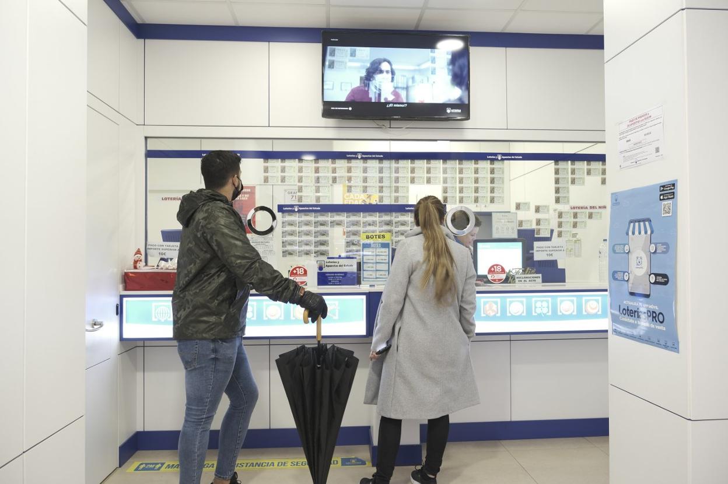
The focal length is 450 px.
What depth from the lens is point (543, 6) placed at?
3.18m

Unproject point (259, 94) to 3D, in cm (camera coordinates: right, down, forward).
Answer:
(-79, -112, 340)

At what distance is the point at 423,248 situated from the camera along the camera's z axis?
2.41 metres

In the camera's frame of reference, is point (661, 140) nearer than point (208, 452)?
Yes

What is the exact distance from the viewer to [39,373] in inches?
45.5

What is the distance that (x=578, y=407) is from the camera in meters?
3.53

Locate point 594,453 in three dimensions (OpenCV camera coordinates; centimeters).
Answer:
(164, 151, 320)

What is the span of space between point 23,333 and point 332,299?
2207mm

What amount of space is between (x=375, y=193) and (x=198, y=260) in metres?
1.75

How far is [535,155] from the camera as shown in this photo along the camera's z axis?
12.0ft

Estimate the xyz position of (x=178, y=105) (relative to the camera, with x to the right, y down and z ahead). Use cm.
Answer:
(-139, -102, 336)

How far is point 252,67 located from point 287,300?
214 cm

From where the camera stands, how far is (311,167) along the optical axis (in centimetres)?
351

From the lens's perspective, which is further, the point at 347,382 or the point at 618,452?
the point at 347,382

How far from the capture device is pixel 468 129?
3.54m

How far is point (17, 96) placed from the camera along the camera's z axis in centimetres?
108

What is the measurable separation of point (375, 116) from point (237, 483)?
260 cm

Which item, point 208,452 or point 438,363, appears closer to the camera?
point 438,363

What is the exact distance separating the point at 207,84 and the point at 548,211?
2826 mm

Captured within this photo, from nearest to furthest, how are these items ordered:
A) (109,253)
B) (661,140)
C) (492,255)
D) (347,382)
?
(661,140)
(347,382)
(109,253)
(492,255)

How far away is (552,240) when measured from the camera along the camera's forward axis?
362 centimetres

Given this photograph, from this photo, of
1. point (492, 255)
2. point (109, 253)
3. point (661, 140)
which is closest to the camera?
point (661, 140)

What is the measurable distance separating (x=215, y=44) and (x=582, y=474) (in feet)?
12.9
